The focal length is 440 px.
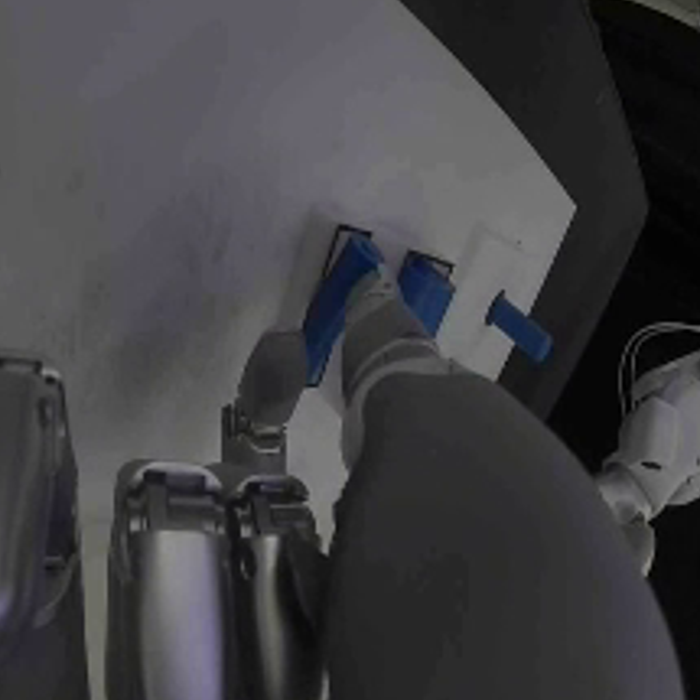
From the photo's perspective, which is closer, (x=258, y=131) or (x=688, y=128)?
(x=258, y=131)

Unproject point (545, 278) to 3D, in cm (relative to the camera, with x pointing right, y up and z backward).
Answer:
(17.3, 5.4, -36.9)

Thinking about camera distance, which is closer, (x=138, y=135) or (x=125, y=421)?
(x=138, y=135)

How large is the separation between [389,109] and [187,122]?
0.273 feet

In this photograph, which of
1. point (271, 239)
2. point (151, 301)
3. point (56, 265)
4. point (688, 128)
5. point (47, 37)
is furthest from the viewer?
point (688, 128)

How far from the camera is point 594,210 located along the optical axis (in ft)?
1.326

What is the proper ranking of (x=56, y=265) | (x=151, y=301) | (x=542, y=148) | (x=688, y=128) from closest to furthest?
(x=56, y=265), (x=151, y=301), (x=542, y=148), (x=688, y=128)

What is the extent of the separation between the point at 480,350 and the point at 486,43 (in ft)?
0.576

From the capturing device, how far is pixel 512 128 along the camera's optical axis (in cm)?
23.5

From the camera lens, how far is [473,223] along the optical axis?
241 millimetres

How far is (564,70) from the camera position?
0.256 m

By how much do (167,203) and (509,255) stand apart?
232 mm

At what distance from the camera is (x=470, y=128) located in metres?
0.207

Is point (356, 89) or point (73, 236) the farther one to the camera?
point (356, 89)

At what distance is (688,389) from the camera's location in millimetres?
374

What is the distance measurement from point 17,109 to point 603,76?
1.259ft

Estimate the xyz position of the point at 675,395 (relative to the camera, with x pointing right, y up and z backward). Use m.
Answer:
(0.335, -0.027, -0.381)

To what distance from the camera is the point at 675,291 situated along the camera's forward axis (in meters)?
1.103

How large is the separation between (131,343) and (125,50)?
0.228 feet

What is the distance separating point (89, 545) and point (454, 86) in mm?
218

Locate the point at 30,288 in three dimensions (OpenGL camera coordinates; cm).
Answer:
(-8.4, 1.6, -9.8)

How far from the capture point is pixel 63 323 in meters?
0.108

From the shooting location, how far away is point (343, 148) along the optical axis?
0.157 metres
